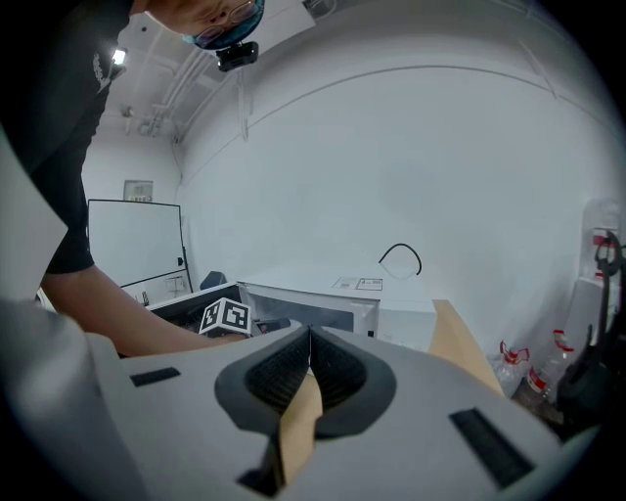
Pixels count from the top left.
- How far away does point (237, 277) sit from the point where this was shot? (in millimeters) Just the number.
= 1206
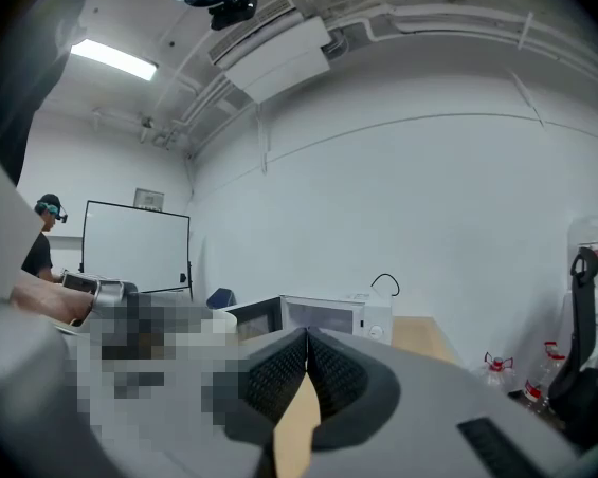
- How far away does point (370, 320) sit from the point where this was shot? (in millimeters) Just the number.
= 398
